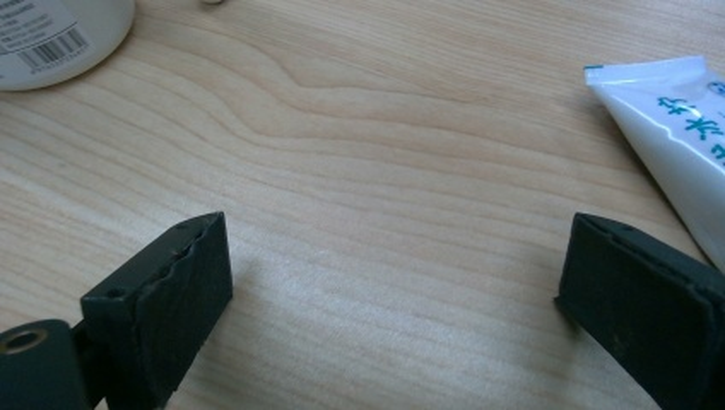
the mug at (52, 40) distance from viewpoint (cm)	12.4
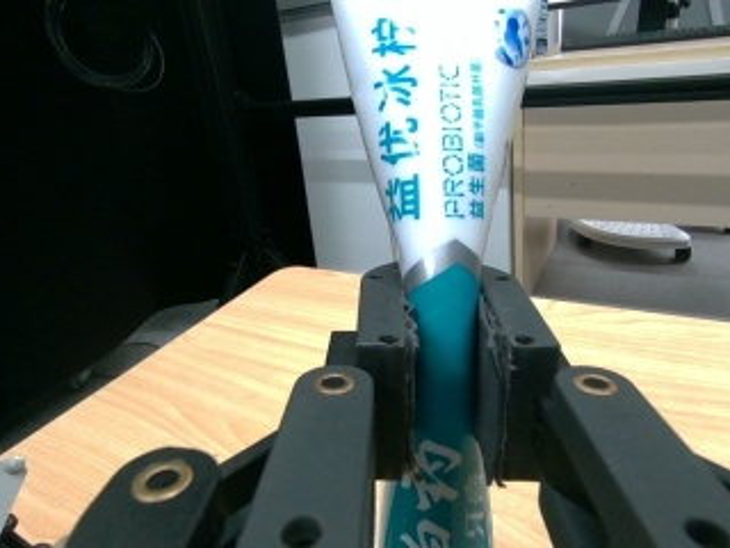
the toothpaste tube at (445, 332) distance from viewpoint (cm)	9.0
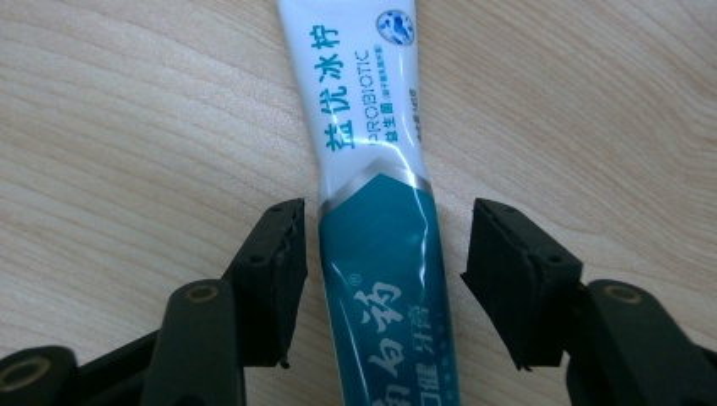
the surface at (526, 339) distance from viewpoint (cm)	7.2
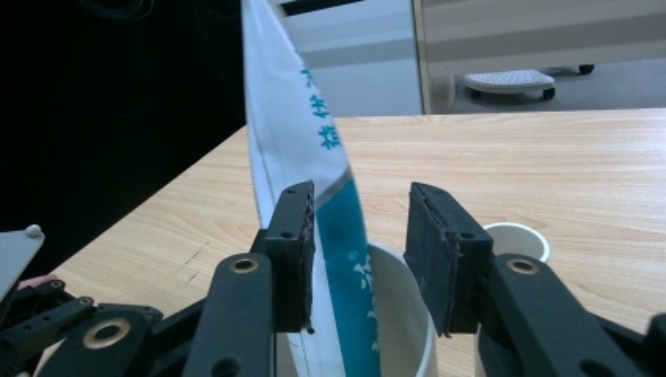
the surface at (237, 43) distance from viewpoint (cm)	134.6
